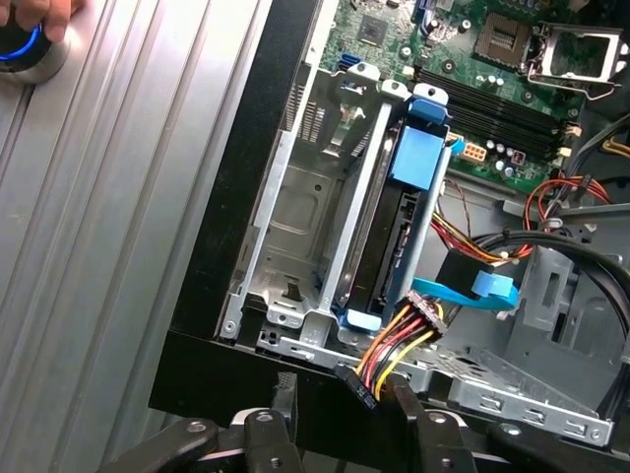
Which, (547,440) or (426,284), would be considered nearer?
(547,440)

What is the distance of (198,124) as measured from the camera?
0.336 m

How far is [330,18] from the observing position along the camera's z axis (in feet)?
0.577

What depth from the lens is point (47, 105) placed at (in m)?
0.327

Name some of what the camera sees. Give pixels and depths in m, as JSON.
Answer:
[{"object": "disk", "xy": [406, 211], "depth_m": 0.193}]

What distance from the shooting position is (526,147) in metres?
0.332

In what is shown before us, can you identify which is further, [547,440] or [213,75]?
[213,75]

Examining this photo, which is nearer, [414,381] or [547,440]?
[547,440]

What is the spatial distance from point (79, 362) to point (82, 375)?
0.040 ft

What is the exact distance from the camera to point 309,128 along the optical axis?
0.287 metres

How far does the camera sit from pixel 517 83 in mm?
338

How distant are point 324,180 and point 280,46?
0.587 feet

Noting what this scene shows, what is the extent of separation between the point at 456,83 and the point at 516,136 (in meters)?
0.069

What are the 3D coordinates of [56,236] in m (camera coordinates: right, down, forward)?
(-0.221, -0.003, 0.330)

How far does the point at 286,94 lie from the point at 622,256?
0.800ft

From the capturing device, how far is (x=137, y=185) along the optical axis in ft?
1.095

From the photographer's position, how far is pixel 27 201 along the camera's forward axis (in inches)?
12.88

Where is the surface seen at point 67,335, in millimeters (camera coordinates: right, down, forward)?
(-213, 81, 332)
